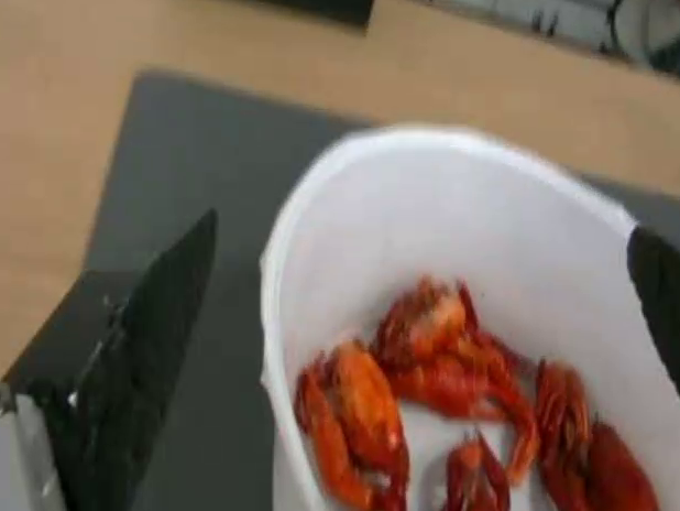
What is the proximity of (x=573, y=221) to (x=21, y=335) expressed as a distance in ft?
0.948

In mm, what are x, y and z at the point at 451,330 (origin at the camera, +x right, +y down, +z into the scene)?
(60, 30, 282)

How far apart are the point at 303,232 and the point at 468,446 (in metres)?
0.109

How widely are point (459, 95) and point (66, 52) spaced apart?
0.363 meters

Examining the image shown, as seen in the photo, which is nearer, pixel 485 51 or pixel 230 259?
pixel 230 259

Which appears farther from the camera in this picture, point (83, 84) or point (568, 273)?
point (83, 84)

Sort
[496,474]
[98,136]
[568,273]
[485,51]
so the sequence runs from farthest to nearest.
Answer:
1. [485,51]
2. [98,136]
3. [568,273]
4. [496,474]

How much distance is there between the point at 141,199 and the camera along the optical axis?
1.120 feet

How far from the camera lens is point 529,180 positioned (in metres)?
0.293

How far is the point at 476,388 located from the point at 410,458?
0.158 ft

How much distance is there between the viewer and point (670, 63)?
6.194 feet

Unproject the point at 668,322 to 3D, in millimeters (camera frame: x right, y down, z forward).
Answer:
(70, 11, 108)

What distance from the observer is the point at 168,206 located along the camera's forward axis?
343 mm

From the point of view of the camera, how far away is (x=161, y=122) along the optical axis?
1.284 ft

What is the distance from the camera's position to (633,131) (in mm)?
641

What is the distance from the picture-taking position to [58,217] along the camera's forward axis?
0.319 meters

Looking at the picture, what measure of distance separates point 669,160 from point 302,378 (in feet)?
1.858

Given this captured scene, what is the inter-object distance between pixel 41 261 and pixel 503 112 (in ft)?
1.458

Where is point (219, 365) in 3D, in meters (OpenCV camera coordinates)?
(-0.062, 0.043, 0.286)

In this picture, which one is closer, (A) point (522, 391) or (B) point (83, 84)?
(A) point (522, 391)

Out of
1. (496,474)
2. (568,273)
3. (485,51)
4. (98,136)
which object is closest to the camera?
(496,474)

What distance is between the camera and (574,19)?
3.147 m

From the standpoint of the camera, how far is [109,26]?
451mm
